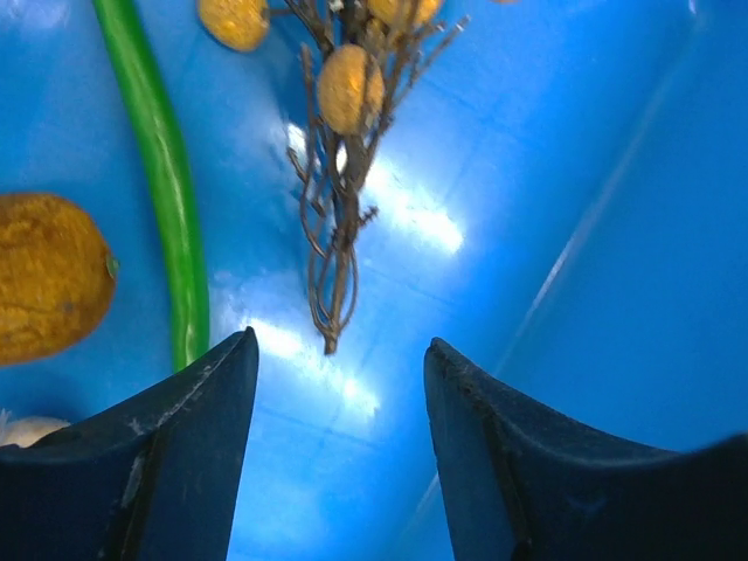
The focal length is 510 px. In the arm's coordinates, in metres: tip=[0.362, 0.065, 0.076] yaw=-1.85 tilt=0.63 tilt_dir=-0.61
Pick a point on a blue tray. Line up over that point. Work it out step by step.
Blue tray: at (607, 239)
Spot straight below the gripper: (310, 295)
Gap right in the image ≈ 0.127 m
Gap up in the image ≈ 0.018 m
Image right, in the arm's axes = (cos(yaw), sin(yaw)) = (cos(-1.85), sin(-1.85)) = (-0.276, -0.961)
Image up, in the arm's axes = (-sin(yaw), cos(yaw)) = (0.961, -0.276)
Move = gap right × image right + gap up × image up = 0.127 × (-0.276, -0.961) + 0.018 × (0.961, -0.276) = (-0.018, -0.127) m
Goal = tip + move = (0.362, 0.065) + (-0.018, -0.127) = (0.344, -0.062) m
Length of the move = √((-0.018)² + (-0.127)²) = 0.128 m
Lined up before the move (within 0.02 m)? 0.128 ≥ 0.02, so no
